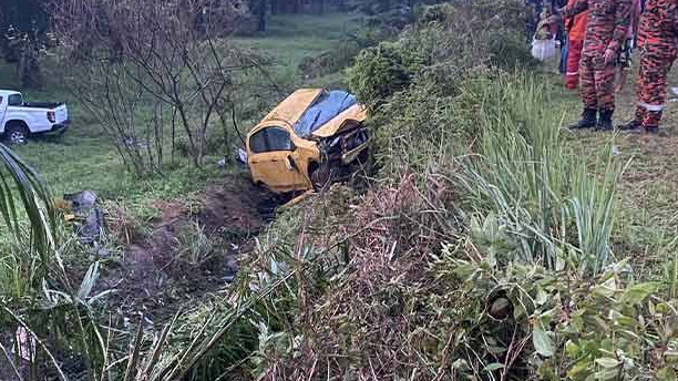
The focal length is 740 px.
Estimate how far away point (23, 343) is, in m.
4.95
